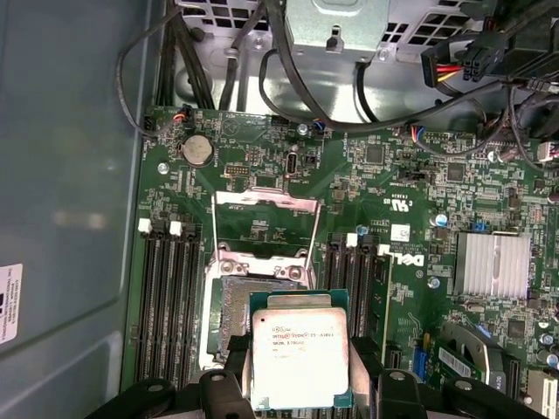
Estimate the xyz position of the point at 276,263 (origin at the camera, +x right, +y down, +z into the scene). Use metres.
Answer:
(-0.002, 0.033, 0.234)

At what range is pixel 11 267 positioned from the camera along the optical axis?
0.439 ft

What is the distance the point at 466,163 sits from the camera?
24.4 cm

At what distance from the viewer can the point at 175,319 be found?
0.782ft

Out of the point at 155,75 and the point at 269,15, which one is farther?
the point at 155,75

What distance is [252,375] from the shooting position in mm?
147

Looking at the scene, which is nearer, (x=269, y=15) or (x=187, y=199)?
(x=269, y=15)

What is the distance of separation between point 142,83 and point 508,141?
25.8 cm

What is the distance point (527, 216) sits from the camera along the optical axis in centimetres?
24.3

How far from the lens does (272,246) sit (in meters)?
0.241

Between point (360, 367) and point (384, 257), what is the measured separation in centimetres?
10.6

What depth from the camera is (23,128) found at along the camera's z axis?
0.133 metres

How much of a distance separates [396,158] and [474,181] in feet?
0.190

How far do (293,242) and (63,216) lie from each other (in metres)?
0.138

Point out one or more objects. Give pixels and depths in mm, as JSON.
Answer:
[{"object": "cpu cover", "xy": [266, 195], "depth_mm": 241}]

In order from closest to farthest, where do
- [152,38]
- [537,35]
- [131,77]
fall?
[537,35]
[131,77]
[152,38]

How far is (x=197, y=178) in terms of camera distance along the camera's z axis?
24.2cm

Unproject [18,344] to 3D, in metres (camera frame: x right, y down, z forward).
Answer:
(-0.108, 0.054, 0.141)
